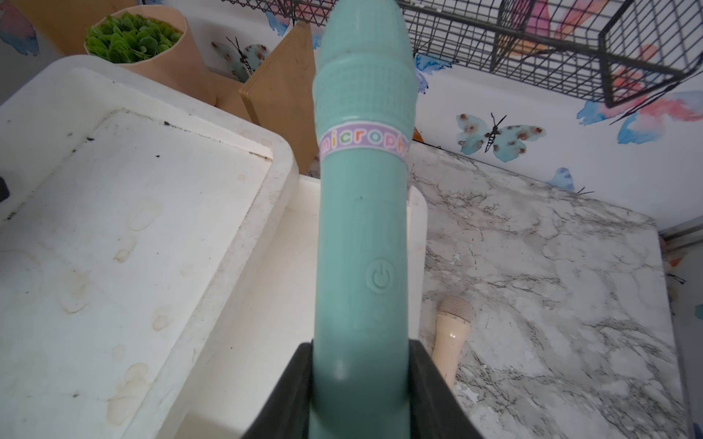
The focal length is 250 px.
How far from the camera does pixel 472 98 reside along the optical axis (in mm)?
435

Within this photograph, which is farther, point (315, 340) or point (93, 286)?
point (93, 286)

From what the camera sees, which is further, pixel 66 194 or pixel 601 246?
pixel 601 246

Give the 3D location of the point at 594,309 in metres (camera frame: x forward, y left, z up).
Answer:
(0.399, -0.392, -0.139)

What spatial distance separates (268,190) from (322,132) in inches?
4.16

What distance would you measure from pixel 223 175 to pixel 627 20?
413mm

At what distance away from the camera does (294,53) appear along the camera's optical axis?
12.80 inches

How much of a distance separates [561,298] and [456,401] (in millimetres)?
469

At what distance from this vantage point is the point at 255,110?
11.56 inches

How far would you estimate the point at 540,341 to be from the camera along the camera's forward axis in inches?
14.90

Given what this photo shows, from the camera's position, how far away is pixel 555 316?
0.394 m

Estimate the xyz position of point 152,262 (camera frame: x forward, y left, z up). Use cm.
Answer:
(16.7, 13.6, -2.8)

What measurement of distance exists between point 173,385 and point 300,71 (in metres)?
0.355

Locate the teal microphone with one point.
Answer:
(361, 228)

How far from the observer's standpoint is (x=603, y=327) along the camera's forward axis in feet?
1.275

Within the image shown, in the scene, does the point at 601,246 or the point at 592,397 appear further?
the point at 601,246

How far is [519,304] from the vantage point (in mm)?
400

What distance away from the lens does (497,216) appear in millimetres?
465
